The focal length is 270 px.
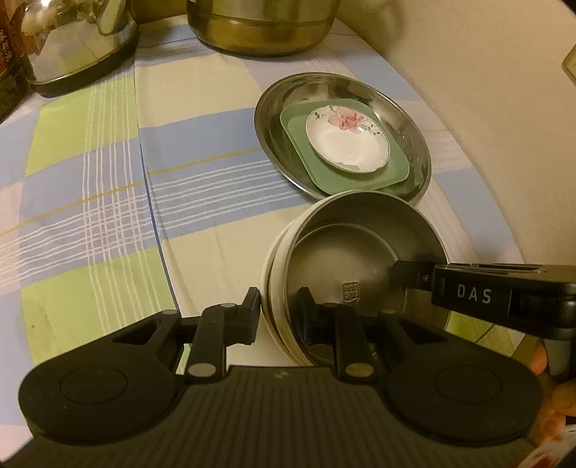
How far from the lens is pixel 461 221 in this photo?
29.7cm

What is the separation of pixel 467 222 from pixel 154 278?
37.3 cm

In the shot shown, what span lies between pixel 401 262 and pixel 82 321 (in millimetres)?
269

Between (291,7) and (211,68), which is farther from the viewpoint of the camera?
(211,68)

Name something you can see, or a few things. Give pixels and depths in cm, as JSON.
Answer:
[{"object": "nested bowls", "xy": [354, 259], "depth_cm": 18.7}]

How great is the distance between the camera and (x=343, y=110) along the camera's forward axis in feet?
0.996

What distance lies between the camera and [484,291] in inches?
3.91

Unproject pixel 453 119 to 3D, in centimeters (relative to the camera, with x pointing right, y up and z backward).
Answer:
(29.8, 19.0, -37.0)

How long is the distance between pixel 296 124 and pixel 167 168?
0.154 meters

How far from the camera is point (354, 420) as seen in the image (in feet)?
0.142

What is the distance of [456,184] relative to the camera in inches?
12.71

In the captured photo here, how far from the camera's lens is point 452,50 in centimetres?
30.6

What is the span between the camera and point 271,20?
0.293 meters

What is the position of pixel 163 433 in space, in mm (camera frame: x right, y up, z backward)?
(-23, -40, -37)

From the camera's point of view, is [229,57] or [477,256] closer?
[477,256]

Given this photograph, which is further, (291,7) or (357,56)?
(357,56)

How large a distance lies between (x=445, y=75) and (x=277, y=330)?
476 mm

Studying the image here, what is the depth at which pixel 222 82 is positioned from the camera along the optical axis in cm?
32.3
